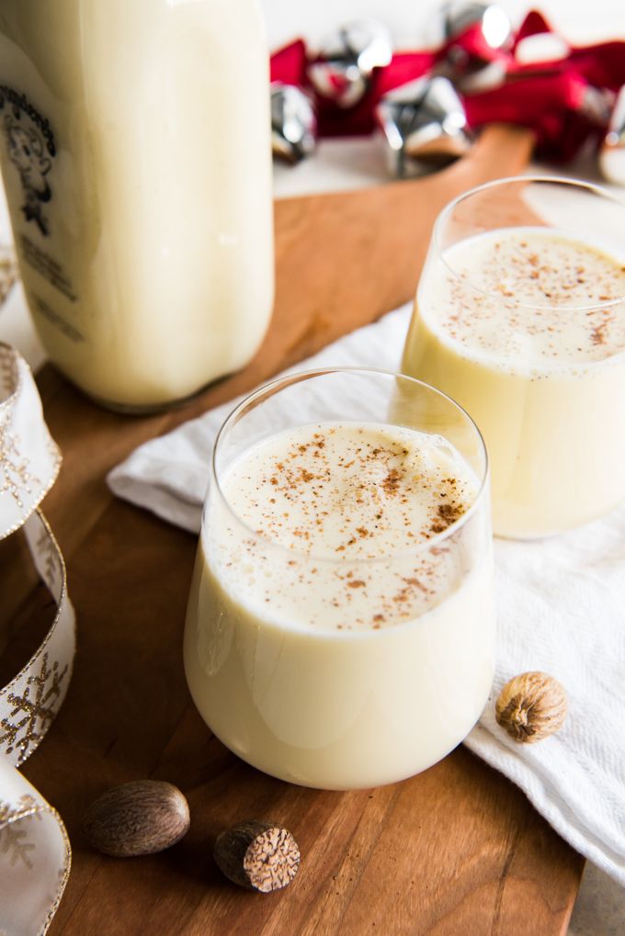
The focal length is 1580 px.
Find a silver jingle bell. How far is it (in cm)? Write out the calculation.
Location: (424, 127)
Edges: (414, 176), (434, 77)
Span in the image = sqrt((434 - 414)**2 + (176 - 77)**2) = 101 px
Real span ~ 4.1 cm
Depth = focal length * real span / span in the image = 1580 * 4.1 / 101 = 64.1 cm
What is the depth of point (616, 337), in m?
0.428
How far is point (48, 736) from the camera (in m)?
0.420
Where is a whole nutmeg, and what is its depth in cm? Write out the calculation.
Location: (137, 818)
Edges: (84, 830), (187, 806)
Span in the image = sqrt((187 - 84)**2 + (830 - 806)**2) = 106 px
Real span ~ 2.6 cm
Depth = focal length * real span / span in the image = 1580 * 2.6 / 106 = 38.8 cm
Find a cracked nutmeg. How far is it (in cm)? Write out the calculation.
Location: (257, 855)
Edges: (214, 844), (299, 865)
Span in the image = sqrt((299 - 214)**2 + (865 - 844)**2) = 88 px
Real span ~ 2.1 cm
Depth = focal length * real span / span in the image = 1580 * 2.1 / 88 = 37.7 cm
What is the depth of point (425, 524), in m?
0.375
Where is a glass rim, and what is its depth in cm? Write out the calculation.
Location: (326, 372)
Edges: (213, 450), (486, 481)
Span in the image = sqrt((486 - 213)**2 + (481 - 450)**2) = 275 px
Real span ~ 6.8 cm
Depth = focal length * real span / span in the image = 1580 * 6.8 / 275 = 39.1 cm
